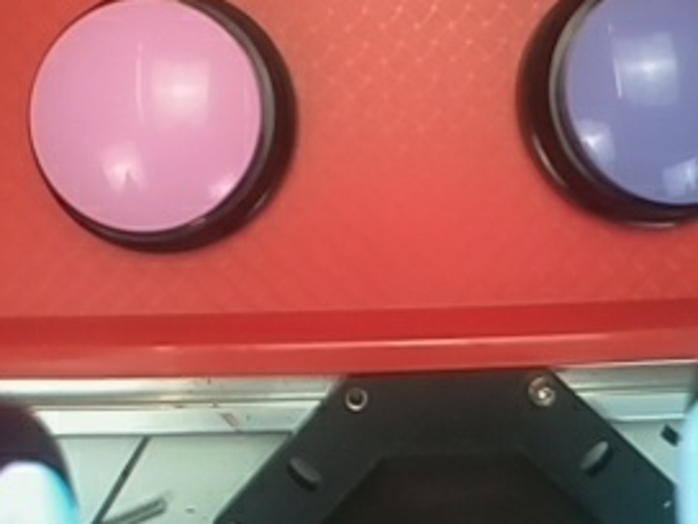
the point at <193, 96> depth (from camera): 258 mm
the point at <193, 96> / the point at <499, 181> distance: 105 mm
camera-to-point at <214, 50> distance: 258 mm
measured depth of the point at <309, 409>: 293 mm
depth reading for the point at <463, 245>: 288 mm
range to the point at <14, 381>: 287 mm
